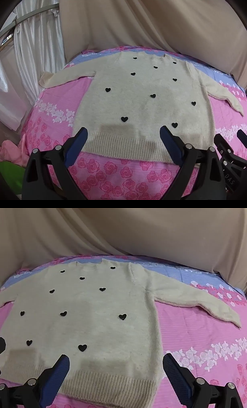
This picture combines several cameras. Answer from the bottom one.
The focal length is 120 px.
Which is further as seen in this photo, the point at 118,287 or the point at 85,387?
the point at 118,287

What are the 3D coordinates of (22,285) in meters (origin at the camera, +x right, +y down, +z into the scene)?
(-0.439, -0.114, 0.405)

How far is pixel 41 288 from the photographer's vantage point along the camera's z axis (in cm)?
39.6

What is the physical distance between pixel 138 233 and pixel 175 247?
17.8 centimetres

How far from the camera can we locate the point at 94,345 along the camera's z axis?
0.866ft

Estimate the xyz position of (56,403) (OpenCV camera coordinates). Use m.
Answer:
(-0.129, 0.181, 0.158)

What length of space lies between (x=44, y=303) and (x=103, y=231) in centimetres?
40.7

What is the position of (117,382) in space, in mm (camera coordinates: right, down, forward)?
(-10, 142, 207)

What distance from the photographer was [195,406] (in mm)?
43

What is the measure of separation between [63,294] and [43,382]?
1.201 ft

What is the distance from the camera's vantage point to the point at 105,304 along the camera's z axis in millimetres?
355

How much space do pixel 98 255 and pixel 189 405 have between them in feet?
2.302

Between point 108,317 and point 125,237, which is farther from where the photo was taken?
point 125,237

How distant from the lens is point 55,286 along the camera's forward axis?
411 mm

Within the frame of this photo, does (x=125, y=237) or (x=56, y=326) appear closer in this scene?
(x=56, y=326)

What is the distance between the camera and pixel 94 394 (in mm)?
185

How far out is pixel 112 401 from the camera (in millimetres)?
175

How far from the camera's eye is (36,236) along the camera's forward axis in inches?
17.60

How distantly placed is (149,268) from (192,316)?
292 mm

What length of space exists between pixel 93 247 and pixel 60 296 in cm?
35.6

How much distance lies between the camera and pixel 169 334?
0.987ft

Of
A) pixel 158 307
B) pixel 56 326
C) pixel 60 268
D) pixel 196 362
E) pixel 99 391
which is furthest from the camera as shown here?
pixel 60 268

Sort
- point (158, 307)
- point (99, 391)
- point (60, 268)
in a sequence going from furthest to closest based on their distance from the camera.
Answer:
point (60, 268) → point (158, 307) → point (99, 391)
